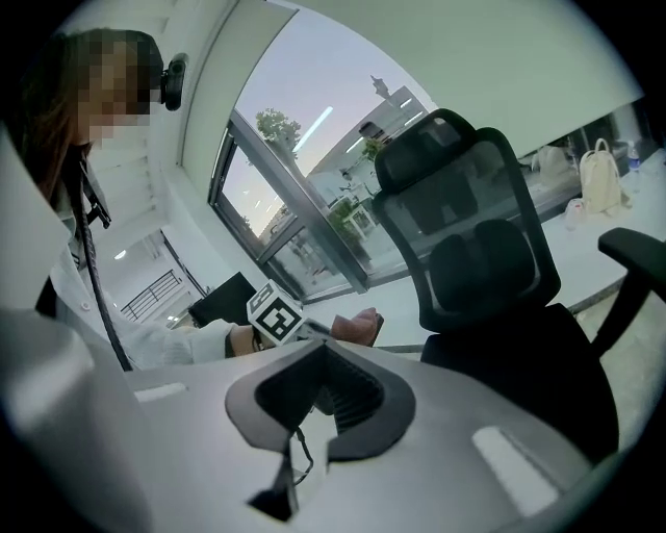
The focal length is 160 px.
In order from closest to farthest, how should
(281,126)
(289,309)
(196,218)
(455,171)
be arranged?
(289,309), (455,171), (281,126), (196,218)

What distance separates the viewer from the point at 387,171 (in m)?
0.48

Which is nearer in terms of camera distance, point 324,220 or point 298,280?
point 324,220

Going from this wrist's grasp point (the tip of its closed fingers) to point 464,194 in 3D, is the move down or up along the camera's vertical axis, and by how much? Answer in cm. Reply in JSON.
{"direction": "up", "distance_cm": 26.1}

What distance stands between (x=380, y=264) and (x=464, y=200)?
73.4cm

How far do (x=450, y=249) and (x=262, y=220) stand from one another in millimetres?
1331

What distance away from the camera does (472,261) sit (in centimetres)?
37.0

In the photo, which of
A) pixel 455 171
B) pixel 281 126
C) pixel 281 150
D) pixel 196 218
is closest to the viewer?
pixel 455 171

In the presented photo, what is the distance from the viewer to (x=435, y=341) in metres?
0.45

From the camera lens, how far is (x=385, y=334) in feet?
2.83

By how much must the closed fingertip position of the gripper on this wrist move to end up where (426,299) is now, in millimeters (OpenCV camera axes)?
(332, 69, 368)

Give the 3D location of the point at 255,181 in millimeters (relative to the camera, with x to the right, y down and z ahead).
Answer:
(-568, -625, 1065)

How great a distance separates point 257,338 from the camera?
9.73 inches

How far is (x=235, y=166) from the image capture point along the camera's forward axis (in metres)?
1.04

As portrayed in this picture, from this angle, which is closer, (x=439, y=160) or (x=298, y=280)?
(x=439, y=160)

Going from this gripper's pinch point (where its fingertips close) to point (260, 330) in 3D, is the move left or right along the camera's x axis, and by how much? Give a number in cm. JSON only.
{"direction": "left", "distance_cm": 9.9}

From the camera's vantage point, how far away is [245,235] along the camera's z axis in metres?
1.54

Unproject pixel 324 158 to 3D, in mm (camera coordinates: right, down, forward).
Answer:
(-30, -589, 794)

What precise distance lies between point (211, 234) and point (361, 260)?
146.4 cm

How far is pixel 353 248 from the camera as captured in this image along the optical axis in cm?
109.5

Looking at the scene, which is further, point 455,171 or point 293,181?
point 293,181

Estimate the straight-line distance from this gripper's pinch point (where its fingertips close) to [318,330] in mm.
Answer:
237

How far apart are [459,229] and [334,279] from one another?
1.07m

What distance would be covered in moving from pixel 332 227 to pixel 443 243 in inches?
29.21

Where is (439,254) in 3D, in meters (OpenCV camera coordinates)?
(0.351, -0.027, 0.442)

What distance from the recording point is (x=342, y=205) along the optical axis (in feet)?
3.07

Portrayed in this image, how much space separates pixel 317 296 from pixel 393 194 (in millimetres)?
1222
